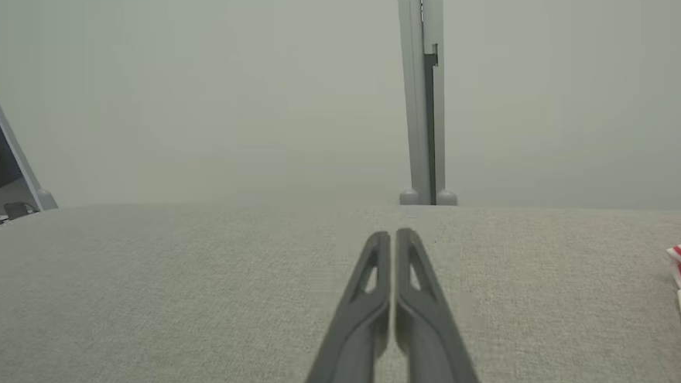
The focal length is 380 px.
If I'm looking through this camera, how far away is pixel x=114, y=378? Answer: It's 9.3 in away.
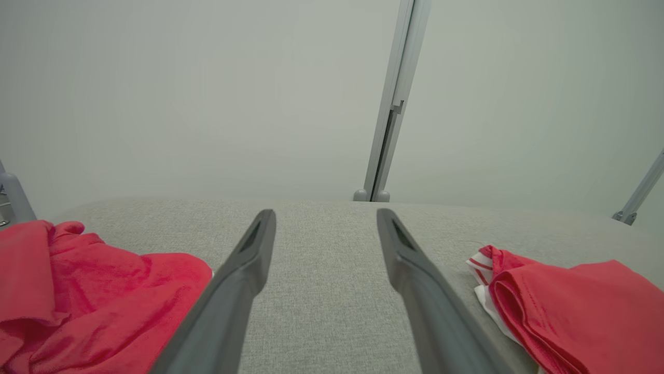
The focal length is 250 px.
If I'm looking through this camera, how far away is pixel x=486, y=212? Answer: It's 18.1 in away.
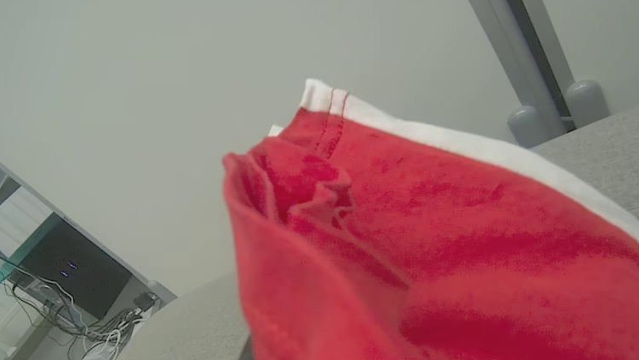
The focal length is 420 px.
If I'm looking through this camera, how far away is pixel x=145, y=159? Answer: It's 32.6 in away.
